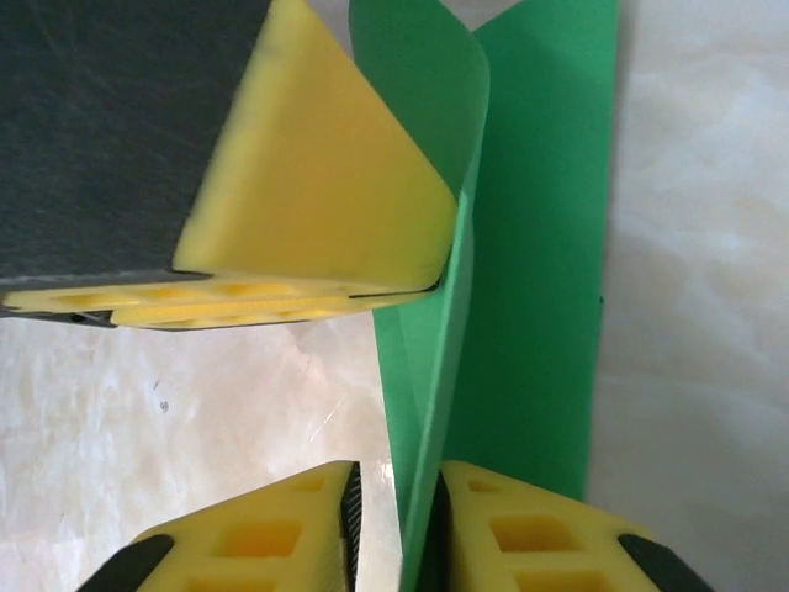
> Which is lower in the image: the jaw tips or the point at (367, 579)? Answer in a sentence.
The point at (367, 579) is lower in the image.
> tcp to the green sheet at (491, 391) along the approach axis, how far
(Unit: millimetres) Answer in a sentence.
Measured along the approach axis, the fingertips are short of the green sheet at (491, 391) by 10 millimetres.
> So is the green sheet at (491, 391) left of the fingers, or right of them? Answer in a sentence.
Horizontally, the green sheet at (491, 391) is offset from the gripper to the right.
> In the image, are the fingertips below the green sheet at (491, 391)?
Yes.
